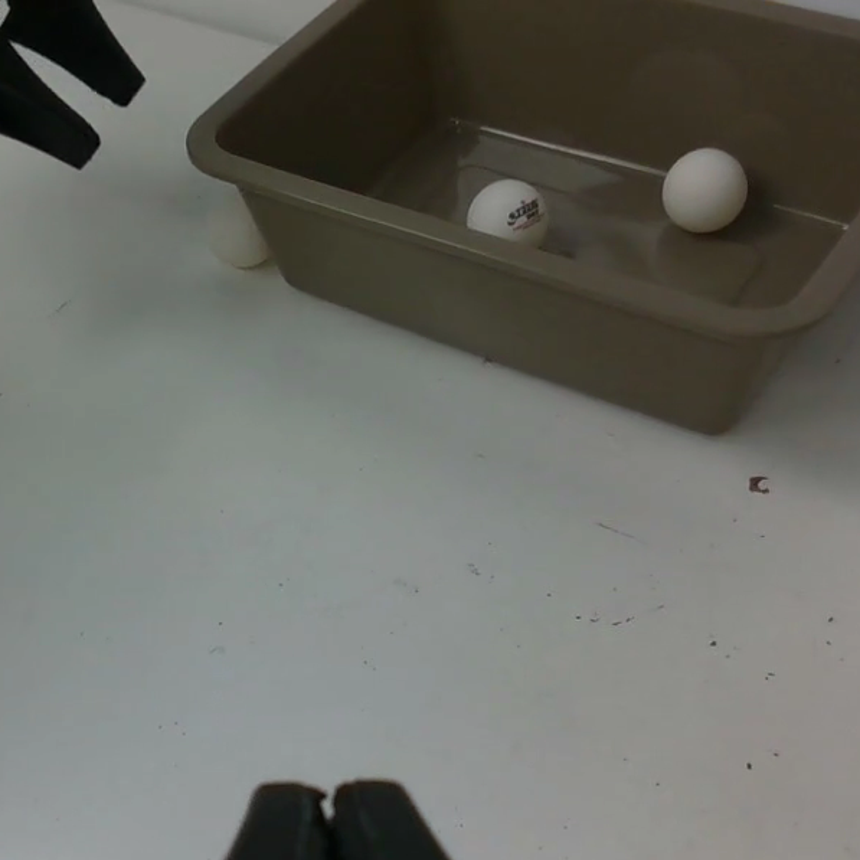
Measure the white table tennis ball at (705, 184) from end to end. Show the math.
Real size ≈ 4.0 cm
Opposite edges: (705, 149), (705, 232)
Apparent size = 232 - 149 = 83 px
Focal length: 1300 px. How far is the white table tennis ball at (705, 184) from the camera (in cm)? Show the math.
Distance from the camera = focal length × real size / apparent size = 1300 × 4.0 / 83 = 62.7 cm
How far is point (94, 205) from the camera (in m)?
0.752
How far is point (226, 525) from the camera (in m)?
0.580
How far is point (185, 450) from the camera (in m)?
0.614
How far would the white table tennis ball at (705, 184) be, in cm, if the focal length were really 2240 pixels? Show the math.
Distance from the camera = focal length × real size / apparent size = 2240 × 4.0 / 83 = 108.0 cm
